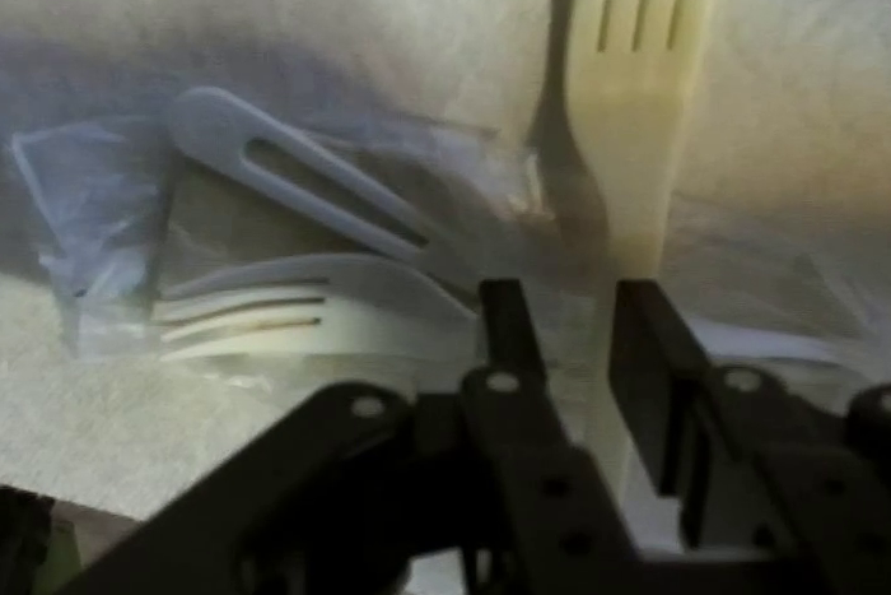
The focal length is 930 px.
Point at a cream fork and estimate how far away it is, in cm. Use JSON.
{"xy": [631, 114], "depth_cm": 14.4}
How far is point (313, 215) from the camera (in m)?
0.15
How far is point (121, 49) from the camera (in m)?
0.14
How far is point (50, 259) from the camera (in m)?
0.14
